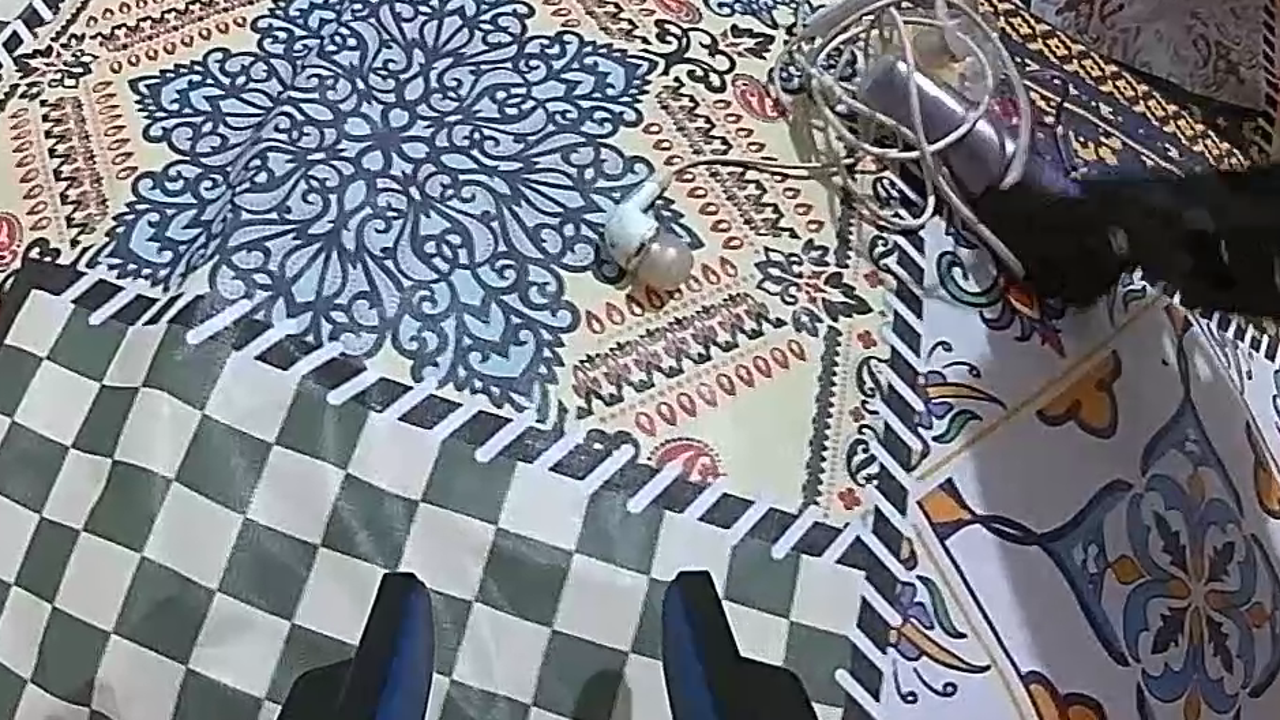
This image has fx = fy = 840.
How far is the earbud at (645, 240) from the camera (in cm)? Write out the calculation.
Physical size ≈ 2.1 cm
Endpoints: (628, 198), (666, 292)
Size in pixels = √((666 - 628)² + (292 - 198)²) = 101 px
Distance = focal length × physical size / size in pixels = 840 × 2.1 / 101 = 17.5 cm
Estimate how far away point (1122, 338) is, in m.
0.201
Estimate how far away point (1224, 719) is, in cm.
15.7
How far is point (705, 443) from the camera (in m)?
0.166
